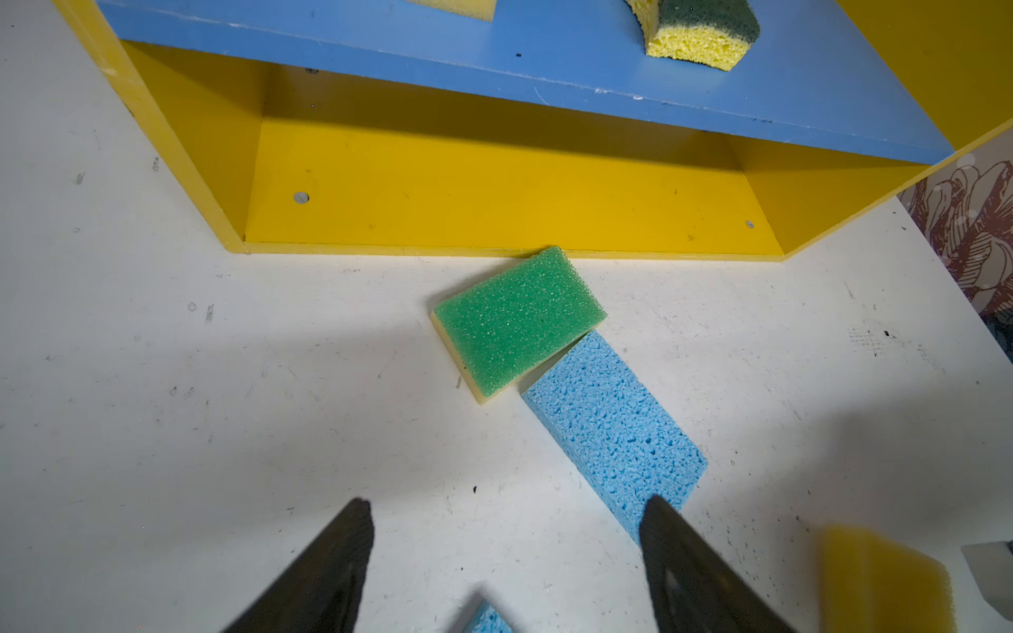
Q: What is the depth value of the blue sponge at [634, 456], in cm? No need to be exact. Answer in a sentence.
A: The blue sponge at [634, 456] lies at roughly 24 centimetres from the camera.
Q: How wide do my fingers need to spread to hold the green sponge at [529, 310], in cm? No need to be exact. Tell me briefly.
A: The green sponge at [529, 310] measures 7 centimetres across.
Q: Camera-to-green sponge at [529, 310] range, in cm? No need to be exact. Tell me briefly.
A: The depth of the green sponge at [529, 310] is 26 centimetres.
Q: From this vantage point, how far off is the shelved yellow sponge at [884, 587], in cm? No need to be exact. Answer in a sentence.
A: Looking through the camera, the shelved yellow sponge at [884, 587] is about 23 centimetres away.
